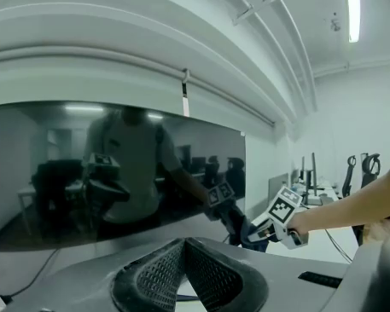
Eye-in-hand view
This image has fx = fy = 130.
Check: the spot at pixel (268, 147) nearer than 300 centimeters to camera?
Yes

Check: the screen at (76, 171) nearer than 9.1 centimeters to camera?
No

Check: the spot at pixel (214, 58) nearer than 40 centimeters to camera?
No

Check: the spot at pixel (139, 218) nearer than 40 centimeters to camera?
Yes

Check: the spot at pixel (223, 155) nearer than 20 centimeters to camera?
No

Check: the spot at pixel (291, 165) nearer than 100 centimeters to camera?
No

